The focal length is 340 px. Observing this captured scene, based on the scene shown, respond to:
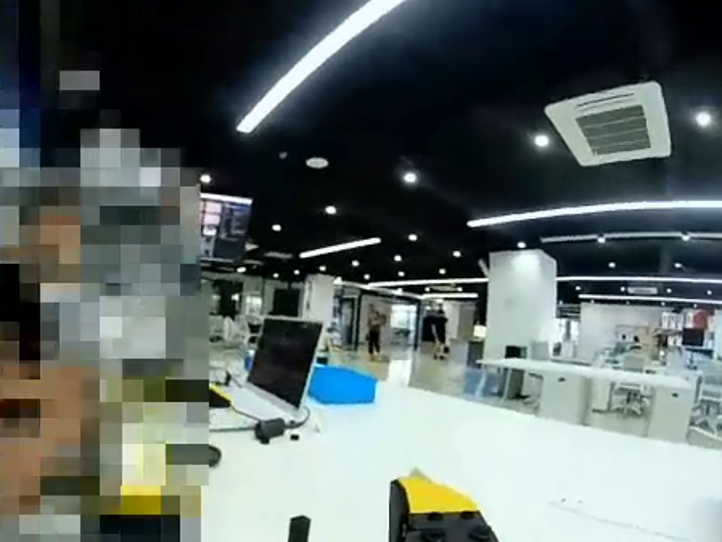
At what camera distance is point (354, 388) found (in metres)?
1.095

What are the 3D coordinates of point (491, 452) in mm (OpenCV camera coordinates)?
(354, 441, 730)

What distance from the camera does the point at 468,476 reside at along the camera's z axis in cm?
56.6

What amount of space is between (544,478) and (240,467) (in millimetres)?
626

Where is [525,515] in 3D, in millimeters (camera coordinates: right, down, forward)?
(289, 369, 393)

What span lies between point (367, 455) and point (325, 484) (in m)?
0.188

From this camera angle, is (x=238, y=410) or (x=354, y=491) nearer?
(x=354, y=491)

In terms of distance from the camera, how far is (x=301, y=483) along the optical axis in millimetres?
466

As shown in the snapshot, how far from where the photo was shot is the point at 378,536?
33.5 centimetres

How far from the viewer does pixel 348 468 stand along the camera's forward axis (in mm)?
556

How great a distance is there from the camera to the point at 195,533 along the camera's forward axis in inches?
10.39

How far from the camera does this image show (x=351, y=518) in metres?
0.375

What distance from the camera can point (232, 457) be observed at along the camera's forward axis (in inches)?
20.03

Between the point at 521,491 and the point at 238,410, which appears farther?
the point at 238,410

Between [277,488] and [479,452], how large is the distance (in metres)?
0.532

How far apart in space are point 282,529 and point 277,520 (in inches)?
1.01

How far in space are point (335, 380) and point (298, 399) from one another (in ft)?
1.099

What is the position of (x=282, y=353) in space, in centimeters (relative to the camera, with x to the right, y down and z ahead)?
(-21.6, 22.7, 89.7)

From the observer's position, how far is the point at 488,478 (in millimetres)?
556

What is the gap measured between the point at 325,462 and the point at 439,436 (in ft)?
1.343
